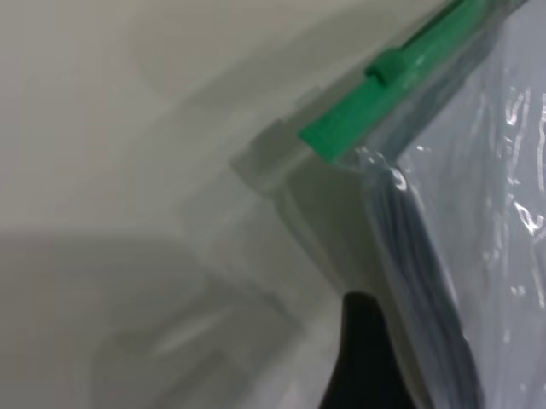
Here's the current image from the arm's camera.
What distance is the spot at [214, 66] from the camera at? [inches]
Roughly 6.3 in
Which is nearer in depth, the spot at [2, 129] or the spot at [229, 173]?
The spot at [2, 129]
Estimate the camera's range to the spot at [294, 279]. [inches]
Roughly 6.3 in
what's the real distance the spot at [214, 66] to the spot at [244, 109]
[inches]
Roughly 0.6 in
